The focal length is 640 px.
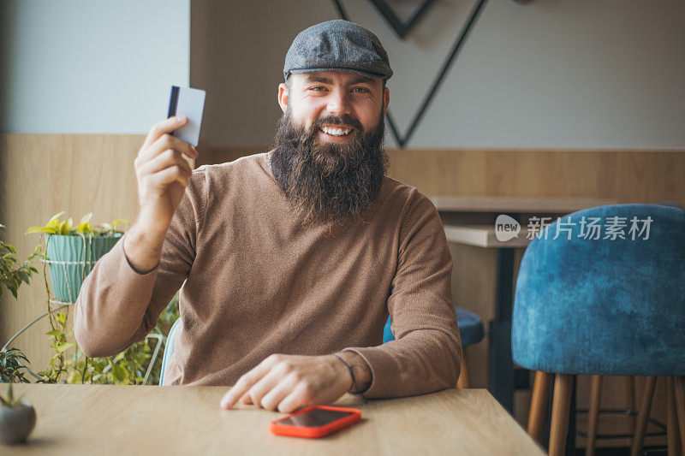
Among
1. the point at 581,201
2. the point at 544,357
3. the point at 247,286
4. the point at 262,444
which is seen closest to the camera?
the point at 262,444

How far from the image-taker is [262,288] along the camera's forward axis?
1259 mm

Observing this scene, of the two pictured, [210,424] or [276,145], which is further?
[276,145]

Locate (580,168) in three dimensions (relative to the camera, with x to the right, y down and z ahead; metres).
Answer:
(1.23, -0.31, 3.32)

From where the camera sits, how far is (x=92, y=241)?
1961 mm

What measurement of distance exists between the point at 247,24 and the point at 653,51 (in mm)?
2109

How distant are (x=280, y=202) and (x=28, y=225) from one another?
59.7 inches

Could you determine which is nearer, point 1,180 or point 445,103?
point 1,180

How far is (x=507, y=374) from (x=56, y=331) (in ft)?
5.52

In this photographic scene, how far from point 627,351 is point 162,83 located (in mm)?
1827

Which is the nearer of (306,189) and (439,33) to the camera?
(306,189)

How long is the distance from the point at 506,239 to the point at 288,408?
5.25ft

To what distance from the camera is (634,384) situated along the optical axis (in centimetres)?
285

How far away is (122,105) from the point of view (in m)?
2.43

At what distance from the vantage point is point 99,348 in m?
1.15

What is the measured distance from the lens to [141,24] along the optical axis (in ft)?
7.90

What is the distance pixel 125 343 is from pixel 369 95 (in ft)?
2.31

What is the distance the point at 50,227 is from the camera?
1986mm

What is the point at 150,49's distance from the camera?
2416 mm

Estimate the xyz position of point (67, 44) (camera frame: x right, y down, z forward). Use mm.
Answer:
(-1031, -690, 2404)

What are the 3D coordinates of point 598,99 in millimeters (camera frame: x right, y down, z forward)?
(1335, -671, 3352)

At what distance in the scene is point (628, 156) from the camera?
10.9 feet

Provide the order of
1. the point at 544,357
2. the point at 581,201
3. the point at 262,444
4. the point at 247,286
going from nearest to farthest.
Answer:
the point at 262,444, the point at 247,286, the point at 544,357, the point at 581,201
